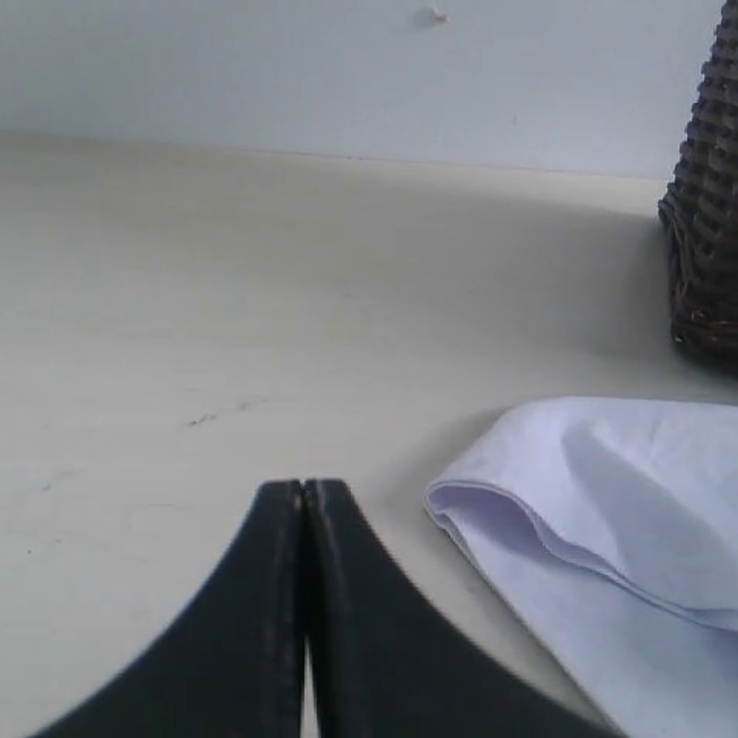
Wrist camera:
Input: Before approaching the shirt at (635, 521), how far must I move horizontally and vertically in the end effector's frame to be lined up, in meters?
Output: 0.149m to the right / 0.124m down.
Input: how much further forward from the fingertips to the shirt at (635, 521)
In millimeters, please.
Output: 186mm.
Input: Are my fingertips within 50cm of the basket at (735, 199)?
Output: Yes.
